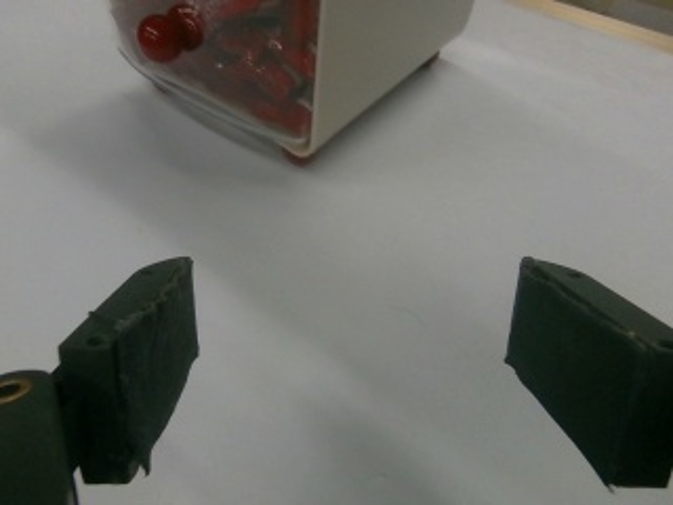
Looking through the camera, the point at 181,38 is about 17.3 cm away.
Looking through the camera, the point at 486,57 is about 30.3 cm away.
The distance between the lens and the red knob located at 169,32 is 17.0 cm.
The distance from the camera to the point at 543,30 is 33.7 cm.
Seen from the camera, the point at 642,203 lies at a depth of 22.6 cm.
From the lens, the point at 617,125 is about 26.7 cm away.
Comparing the point at 156,120 and the point at 312,442, the more distant object is the point at 156,120.
